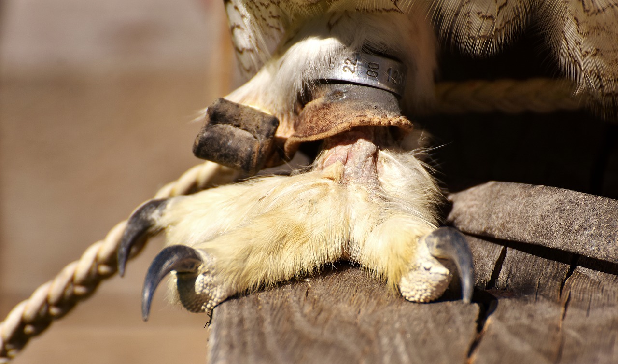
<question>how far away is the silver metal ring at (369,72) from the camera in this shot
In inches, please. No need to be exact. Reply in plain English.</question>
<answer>Looking through the camera, the silver metal ring at (369,72) is about 8 inches away.</answer>
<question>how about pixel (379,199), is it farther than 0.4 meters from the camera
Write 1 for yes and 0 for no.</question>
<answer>0</answer>
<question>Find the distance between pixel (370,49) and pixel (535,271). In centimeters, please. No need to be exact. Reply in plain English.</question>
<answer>The distance separating pixel (370,49) and pixel (535,271) is roughly 8 centimeters.</answer>
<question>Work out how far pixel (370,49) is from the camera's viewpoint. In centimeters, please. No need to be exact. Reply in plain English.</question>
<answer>From the lens, pixel (370,49) is about 20 centimeters away.</answer>
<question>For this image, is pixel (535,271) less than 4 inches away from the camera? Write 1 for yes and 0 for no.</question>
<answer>0</answer>
